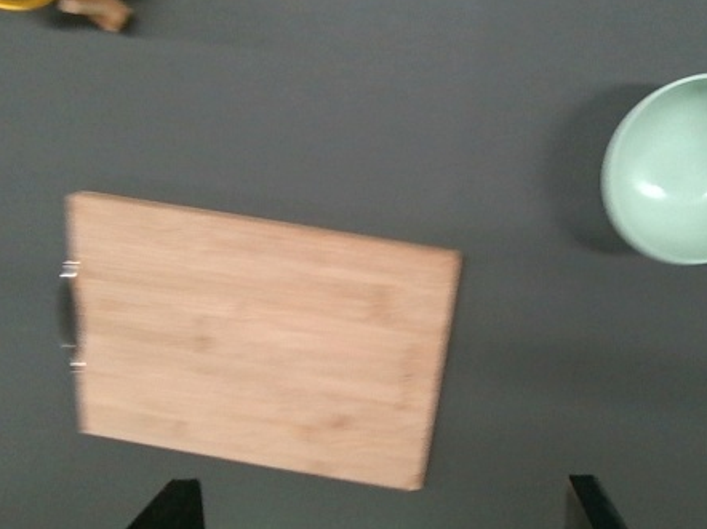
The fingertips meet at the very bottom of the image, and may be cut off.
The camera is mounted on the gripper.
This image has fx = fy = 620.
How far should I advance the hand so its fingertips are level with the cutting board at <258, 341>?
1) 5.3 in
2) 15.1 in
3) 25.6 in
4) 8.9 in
2
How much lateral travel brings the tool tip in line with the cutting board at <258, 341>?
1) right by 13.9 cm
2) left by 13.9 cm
2
